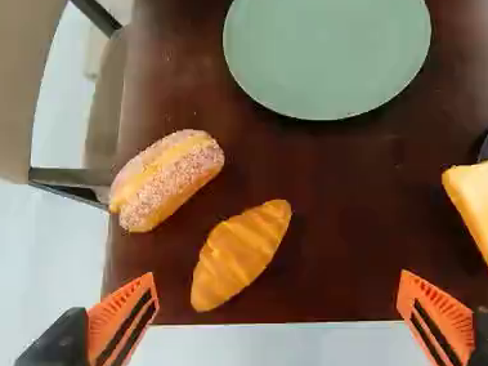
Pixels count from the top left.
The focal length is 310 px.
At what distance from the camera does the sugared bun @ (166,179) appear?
Around 31.0 cm.
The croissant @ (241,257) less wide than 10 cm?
yes
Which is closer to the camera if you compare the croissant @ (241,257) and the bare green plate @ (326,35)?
The croissant, by the look of it.
